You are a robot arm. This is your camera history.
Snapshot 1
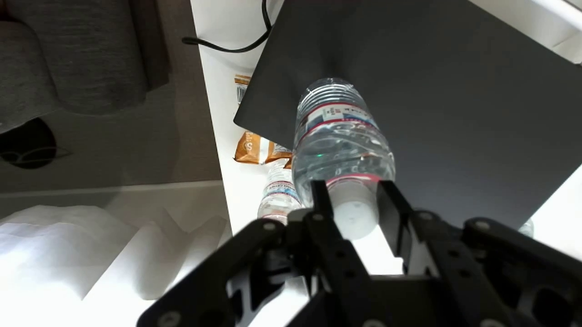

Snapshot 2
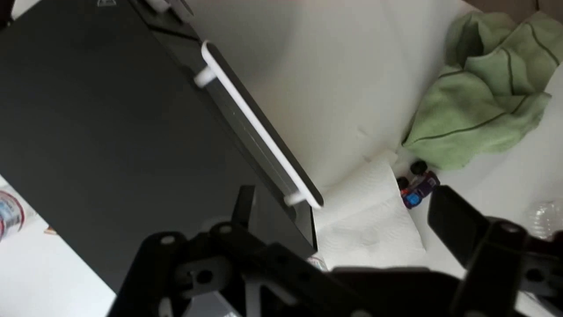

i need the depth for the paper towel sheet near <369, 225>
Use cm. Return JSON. {"result_cm": 55.5}
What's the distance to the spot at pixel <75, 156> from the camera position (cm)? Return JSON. {"result_cm": 31.9}
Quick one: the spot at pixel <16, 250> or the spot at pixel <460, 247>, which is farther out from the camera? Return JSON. {"result": "spot at pixel <16, 250>"}
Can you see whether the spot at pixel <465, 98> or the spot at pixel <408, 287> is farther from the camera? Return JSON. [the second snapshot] {"result": "spot at pixel <465, 98>"}
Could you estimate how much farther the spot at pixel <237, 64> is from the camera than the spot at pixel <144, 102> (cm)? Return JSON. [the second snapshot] {"result_cm": 18.8}
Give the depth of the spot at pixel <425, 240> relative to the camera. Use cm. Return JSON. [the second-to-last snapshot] {"result_cm": 10.8}
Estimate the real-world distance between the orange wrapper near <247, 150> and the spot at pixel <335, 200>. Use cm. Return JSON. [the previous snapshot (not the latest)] {"result_cm": 40.2}
